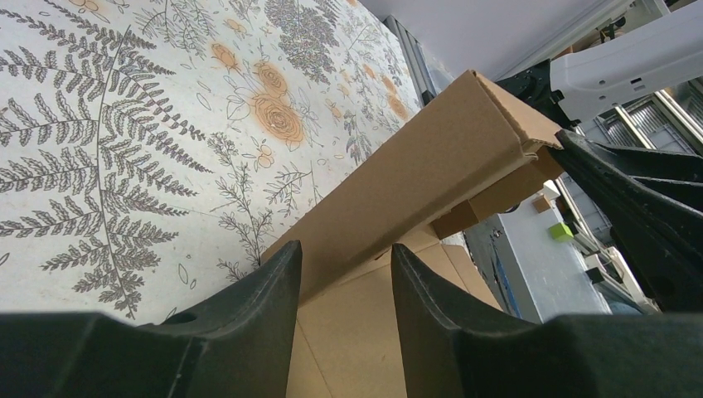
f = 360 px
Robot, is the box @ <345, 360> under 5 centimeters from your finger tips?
Nope.
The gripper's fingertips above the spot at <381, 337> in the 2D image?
Yep.
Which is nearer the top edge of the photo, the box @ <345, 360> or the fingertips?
The fingertips.
